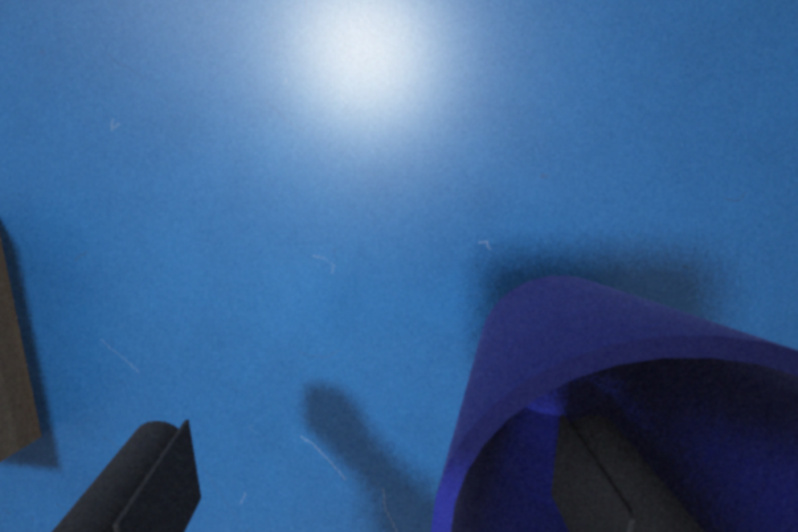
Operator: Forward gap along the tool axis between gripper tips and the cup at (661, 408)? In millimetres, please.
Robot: ~22 mm
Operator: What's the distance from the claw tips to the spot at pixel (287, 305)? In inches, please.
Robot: ~2.9 in
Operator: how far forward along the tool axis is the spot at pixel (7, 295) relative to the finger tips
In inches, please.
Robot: ~3.3 in
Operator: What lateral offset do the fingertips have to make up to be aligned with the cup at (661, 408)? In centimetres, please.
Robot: 7.7 cm right
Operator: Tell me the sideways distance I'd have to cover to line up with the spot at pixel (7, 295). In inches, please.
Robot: 5.8 in left
